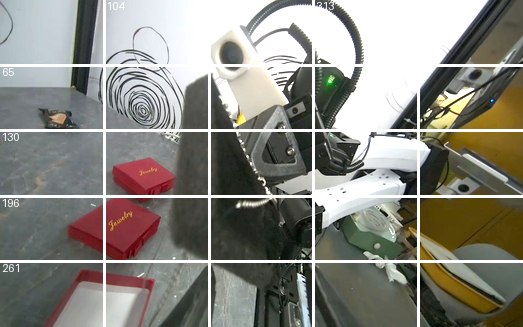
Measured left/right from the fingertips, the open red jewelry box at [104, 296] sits 19.5 cm left.
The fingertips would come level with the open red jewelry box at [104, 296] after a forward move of 7.2 cm.
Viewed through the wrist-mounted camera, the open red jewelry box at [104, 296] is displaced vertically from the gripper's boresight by 15.3 cm down.
